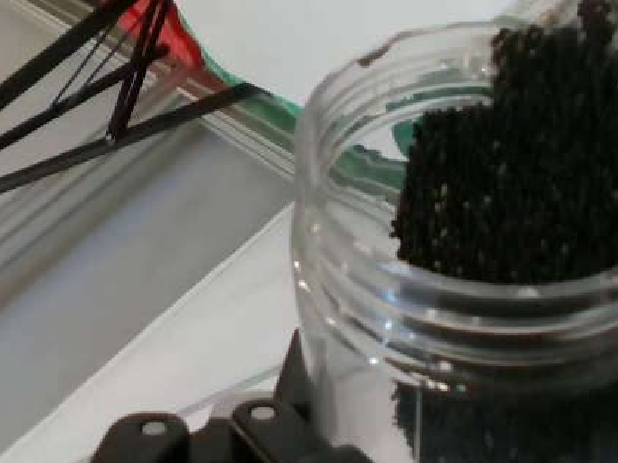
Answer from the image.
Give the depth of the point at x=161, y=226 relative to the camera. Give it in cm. 109 centimeters
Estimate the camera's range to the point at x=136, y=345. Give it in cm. 96 centimeters
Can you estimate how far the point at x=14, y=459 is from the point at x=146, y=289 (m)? 0.23 meters
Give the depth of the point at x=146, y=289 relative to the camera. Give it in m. 1.02 meters
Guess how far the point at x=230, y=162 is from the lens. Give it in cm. 112 centimeters
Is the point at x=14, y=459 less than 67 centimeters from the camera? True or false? false
